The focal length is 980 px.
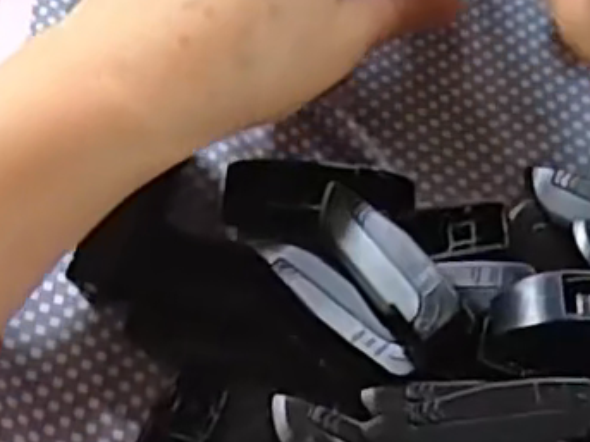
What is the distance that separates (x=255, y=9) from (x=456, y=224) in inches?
3.12

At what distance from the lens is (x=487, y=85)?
12.44 inches

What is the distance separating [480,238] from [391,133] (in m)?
0.058

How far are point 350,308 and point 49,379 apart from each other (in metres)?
0.092

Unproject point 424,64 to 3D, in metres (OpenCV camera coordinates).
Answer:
(0.043, -0.052, 0.320)

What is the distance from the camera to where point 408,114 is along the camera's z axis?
0.312 meters

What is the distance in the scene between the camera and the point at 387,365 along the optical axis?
0.239m

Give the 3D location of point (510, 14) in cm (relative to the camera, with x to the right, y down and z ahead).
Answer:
(7.3, -7.0, 32.7)

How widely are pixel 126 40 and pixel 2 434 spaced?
0.362ft

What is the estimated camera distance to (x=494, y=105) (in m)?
0.313

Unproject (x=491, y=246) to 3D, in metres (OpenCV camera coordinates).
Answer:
(0.053, 0.007, 0.262)

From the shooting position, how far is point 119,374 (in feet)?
0.920

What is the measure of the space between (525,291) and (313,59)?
0.084 m

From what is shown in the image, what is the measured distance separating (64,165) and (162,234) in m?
0.063

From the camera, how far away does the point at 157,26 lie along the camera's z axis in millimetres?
240

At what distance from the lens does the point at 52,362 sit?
0.933 ft

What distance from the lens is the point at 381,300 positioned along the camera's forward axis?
24.7 cm

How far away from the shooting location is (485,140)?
12.06 inches
